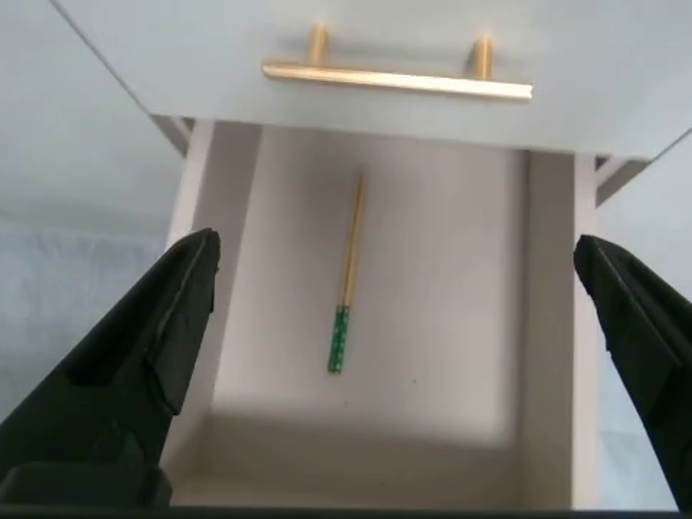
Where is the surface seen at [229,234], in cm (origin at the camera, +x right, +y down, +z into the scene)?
(-11.8, -2.6, 48.8)

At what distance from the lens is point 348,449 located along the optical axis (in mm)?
467

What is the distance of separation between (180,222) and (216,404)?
19.2 centimetres

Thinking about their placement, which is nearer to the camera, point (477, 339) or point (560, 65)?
point (560, 65)

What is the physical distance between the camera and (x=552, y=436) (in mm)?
359

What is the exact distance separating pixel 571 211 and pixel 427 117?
0.159 m

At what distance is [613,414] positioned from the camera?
2.489 ft

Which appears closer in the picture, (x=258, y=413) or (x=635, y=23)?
(x=635, y=23)

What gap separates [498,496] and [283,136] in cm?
43.5

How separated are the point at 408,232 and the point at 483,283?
94mm

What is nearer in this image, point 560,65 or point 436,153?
point 560,65

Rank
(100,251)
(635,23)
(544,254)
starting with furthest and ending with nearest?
1. (100,251)
2. (544,254)
3. (635,23)

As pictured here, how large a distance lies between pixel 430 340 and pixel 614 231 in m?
0.217

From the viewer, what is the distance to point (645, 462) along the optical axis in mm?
745

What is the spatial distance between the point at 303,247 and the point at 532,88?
304mm

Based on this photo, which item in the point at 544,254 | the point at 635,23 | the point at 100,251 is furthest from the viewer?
the point at 100,251

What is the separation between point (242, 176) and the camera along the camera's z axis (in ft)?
1.661

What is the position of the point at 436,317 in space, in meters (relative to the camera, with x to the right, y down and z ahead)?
(0.093, 0.060, 0.478)

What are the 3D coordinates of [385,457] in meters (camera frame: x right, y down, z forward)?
(0.040, 0.196, 0.462)

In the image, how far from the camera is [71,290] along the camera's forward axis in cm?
92.0

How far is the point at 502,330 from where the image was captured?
47.0 cm

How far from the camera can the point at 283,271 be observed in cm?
50.5

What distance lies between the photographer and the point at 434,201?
1.643 feet
